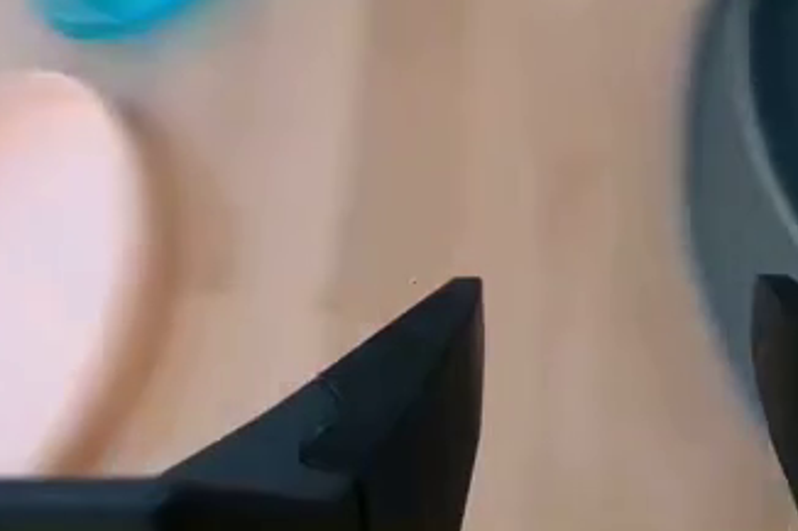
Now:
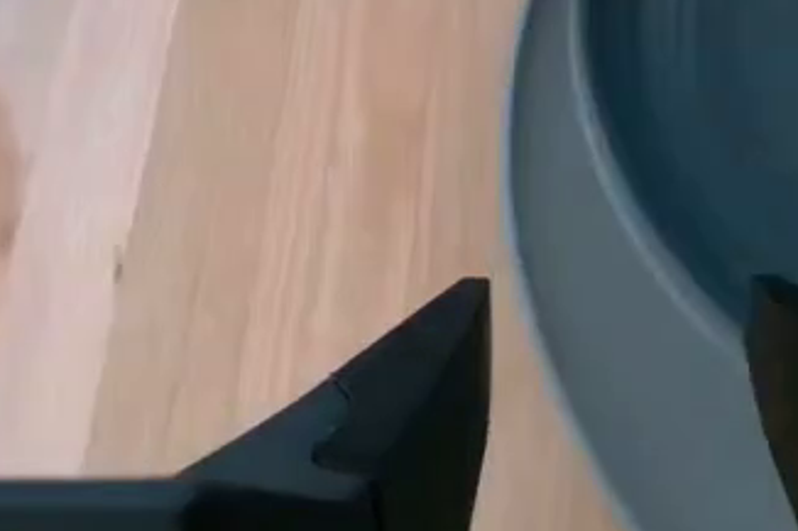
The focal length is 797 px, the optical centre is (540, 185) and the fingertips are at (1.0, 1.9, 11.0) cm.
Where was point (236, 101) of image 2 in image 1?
[416, 158]
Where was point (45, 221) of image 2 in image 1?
[257, 264]
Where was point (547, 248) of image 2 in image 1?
[721, 265]
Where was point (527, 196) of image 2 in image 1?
[705, 229]
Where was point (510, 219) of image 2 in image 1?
[690, 241]
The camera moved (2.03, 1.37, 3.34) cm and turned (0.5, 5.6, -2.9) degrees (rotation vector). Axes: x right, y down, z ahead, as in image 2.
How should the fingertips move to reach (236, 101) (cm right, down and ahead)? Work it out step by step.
Same point in image 1: (416, 158)
Lens distortion: small
With the camera's turn undone = (416, 158) rotated by (-0.5, -5.6, 2.9) degrees = (336, 156)
Shift in x = 336 - 236 = 100 px
Pixels from centre = 336 - 540 = -204 px
Depth = (focal length * move right - pixels from centre * move ahead) / shift = (797 * 2.03 - (-204) * 3.34) / 100 = (1617.91 - (-681.36)) / 100 = 2299.27 / 100 = 23.0 cm
Right of the camera = (x - centre x) * depth / focal length = (236 - 540) * 23.0 / 797 = -8.8 cm
Down from the camera = (y - centre y) * depth / focal length = (101 - 185) * 23.0 / 797 = -2.4 cm
From the fingertips = (right, down, depth) - fingertips = (-8.8, -2.4, 23.0) - (1.0, 1.9, 11.0) = (-9.8, -4.3, 12.0) cm
Is that point where the fingertips would close? no
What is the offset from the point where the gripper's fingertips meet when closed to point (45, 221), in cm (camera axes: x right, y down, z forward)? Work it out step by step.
Same point in image 1: (257, 264)
Lens distortion: small
With the camera's turn undone = (257, 264) rotated by (-0.5, -5.6, 2.9) degrees = (162, 257)
Shift in x = 162 - 45 = 117 px
Pixels from centre = 162 - 540 = -378 px
Depth = (focal length * move right - pixels from centre * move ahead) / shift = (797 * 2.03 - (-378) * 3.34) / 117 = (1617.91 - (-1262.52)) / 117 = 2880.43 / 117 = 24.6 cm
Right of the camera ≈ -15.5 cm
Down from the camera ≈ 1.1 cm
From the fingertips = (right, down, depth) - fingertips = (-15.5, 1.1, 24.6) - (1.0, 1.9, 11.0) = (-16.5, -0.8, 13.6) cm
Is that point where the fingertips would close? no
